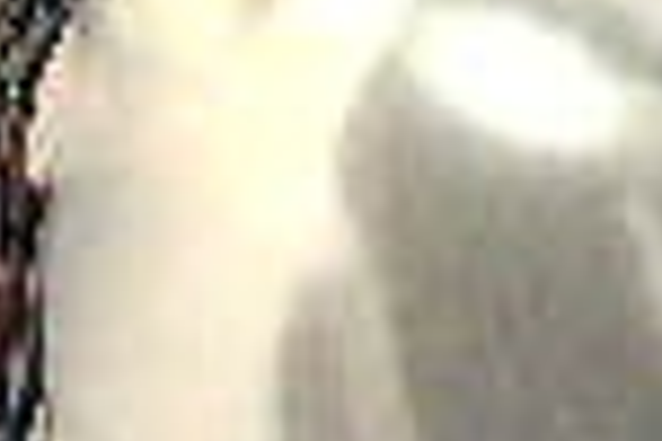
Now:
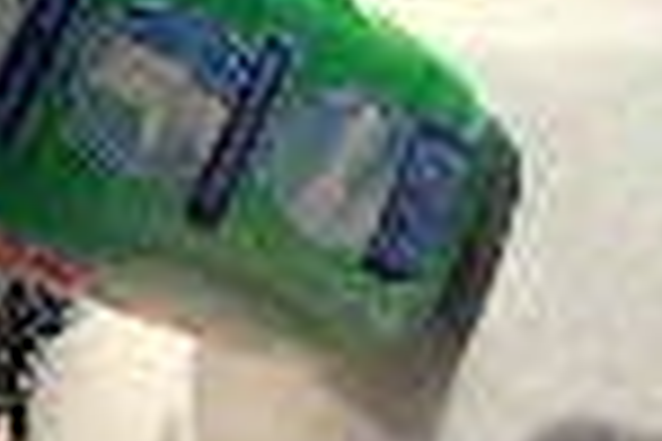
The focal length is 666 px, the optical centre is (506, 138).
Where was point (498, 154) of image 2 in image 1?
out of view
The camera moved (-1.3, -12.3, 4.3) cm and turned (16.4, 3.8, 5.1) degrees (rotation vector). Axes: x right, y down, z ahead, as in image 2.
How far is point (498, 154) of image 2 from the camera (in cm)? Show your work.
In image 1: out of view, so can't triangulate
Estimated depth ≈ 12.3 cm
